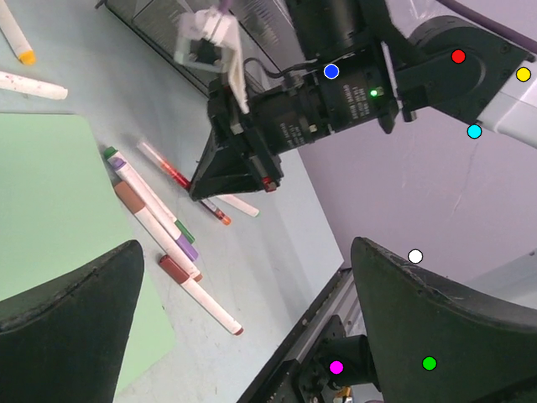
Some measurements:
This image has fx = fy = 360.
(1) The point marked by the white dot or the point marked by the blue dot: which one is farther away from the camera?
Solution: point marked by the white dot
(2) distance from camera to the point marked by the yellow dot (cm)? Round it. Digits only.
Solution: 27
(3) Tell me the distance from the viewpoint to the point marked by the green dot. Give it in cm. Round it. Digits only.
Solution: 9
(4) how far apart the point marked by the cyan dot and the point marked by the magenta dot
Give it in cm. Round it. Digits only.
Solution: 49
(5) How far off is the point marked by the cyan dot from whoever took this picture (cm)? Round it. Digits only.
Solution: 68
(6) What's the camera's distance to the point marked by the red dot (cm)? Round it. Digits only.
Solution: 26
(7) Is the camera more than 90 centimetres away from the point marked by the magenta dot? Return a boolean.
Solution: False
